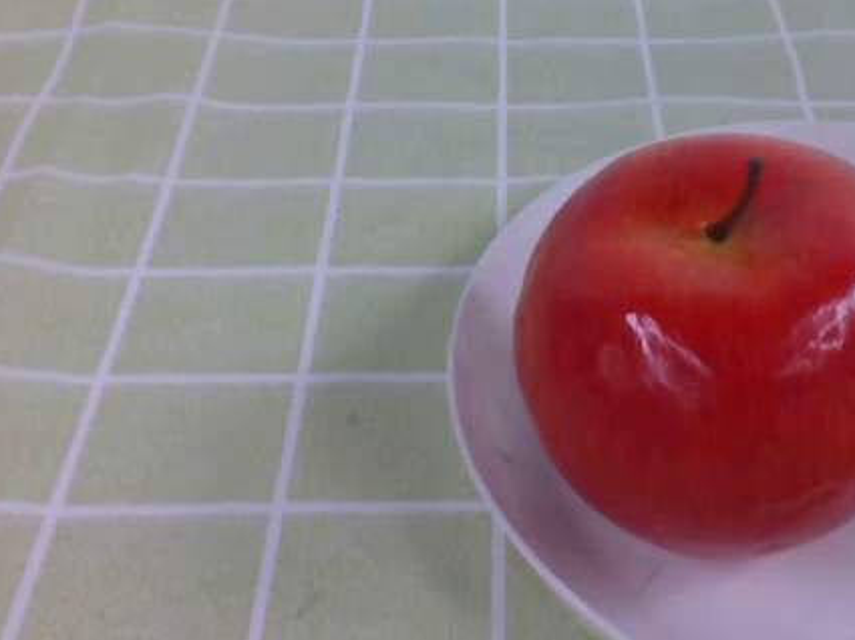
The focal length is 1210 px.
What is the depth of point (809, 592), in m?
0.247
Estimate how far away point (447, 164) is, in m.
0.362
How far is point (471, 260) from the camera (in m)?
0.329
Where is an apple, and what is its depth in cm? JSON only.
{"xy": [729, 321], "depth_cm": 20.7}
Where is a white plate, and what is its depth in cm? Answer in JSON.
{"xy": [769, 638], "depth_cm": 23.9}
